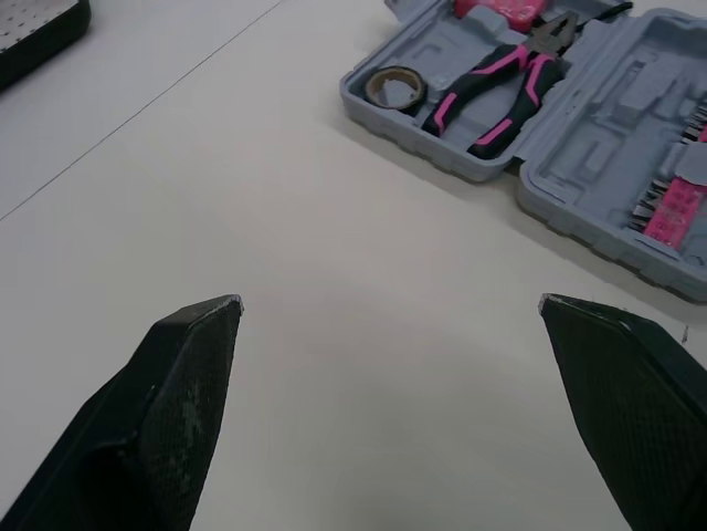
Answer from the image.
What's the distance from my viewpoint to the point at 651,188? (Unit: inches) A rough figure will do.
9 inches.
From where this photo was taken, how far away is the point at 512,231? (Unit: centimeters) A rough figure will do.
24 centimeters.
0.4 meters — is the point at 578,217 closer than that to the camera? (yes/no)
Yes.
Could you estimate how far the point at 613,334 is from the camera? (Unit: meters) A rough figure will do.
0.07 meters.
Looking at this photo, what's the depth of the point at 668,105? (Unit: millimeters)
269 millimeters.
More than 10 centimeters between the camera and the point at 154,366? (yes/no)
No.
